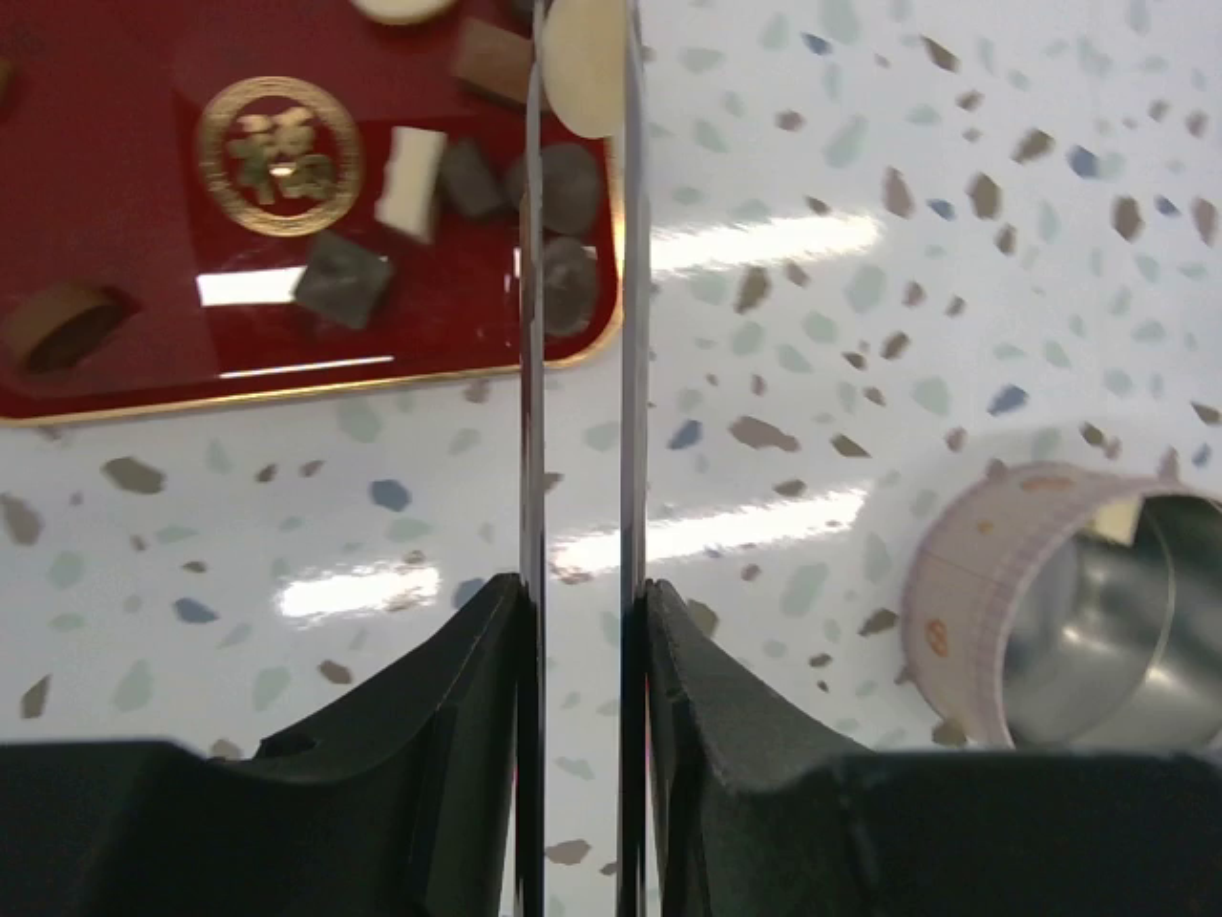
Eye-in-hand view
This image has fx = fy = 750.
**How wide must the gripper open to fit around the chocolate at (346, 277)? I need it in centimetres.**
2.6 cm

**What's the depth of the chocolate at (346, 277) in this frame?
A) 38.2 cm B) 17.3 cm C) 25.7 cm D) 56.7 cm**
C) 25.7 cm

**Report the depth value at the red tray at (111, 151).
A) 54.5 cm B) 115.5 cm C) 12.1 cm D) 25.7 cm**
D) 25.7 cm

